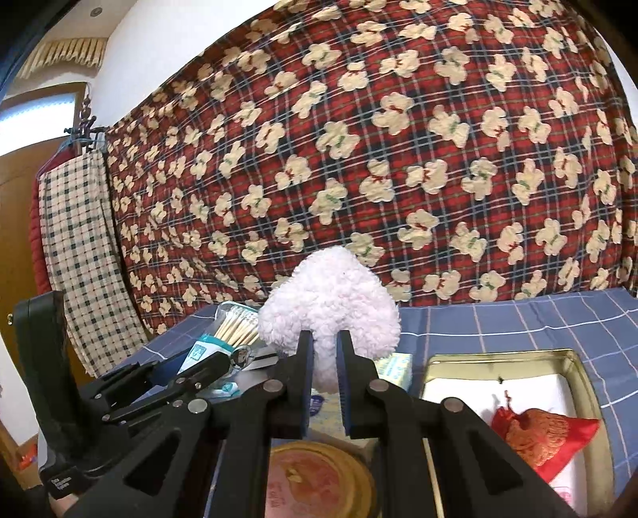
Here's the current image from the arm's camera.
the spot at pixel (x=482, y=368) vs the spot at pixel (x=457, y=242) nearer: The spot at pixel (x=482, y=368)
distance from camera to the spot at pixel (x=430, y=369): 23.4 cm
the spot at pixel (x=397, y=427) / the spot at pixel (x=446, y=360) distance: 21.5 cm
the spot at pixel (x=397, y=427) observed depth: 5.6 cm
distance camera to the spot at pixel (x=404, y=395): 7.0 cm
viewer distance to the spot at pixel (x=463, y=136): 30.5 cm
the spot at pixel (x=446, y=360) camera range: 23.1 cm
